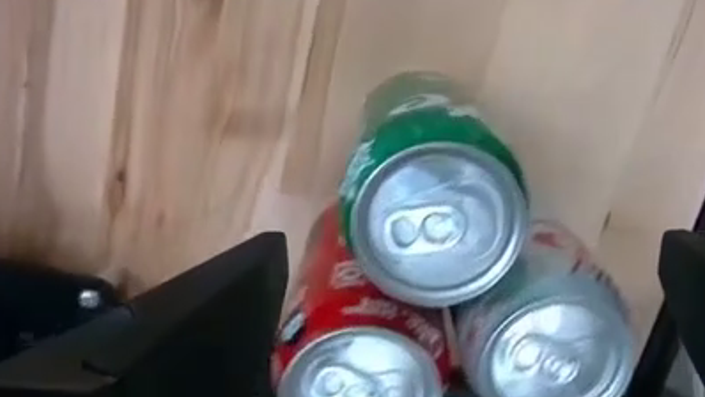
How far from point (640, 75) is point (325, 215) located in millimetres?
181

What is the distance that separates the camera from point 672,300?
0.10m

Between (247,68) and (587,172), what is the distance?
0.19 meters

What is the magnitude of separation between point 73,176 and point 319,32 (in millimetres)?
148

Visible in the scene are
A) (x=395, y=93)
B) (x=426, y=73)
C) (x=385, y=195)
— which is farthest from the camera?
(x=426, y=73)

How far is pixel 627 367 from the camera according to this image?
205 mm

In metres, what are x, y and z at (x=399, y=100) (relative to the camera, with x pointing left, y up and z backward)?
(-0.020, 0.041, -0.234)

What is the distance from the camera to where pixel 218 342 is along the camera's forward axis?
84 mm

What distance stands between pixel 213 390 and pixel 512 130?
245 mm

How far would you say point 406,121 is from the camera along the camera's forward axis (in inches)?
7.53

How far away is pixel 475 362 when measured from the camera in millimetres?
204

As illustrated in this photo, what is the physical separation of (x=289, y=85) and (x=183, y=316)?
0.23 metres

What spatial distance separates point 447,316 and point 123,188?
189 millimetres

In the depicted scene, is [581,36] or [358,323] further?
[581,36]

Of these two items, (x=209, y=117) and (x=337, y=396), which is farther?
(x=209, y=117)

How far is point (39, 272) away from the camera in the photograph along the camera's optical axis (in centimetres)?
31.5

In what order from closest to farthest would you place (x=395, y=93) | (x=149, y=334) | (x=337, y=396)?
(x=149, y=334)
(x=337, y=396)
(x=395, y=93)

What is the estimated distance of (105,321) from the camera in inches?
2.98

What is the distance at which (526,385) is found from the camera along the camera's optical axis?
20.4cm

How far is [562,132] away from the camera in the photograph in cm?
29.5

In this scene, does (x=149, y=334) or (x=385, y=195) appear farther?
(x=385, y=195)

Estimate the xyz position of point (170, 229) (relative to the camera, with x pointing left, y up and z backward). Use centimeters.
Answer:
(9.6, -1.6, -32.4)

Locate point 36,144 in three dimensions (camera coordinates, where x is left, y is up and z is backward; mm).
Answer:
(158, 28, -310)
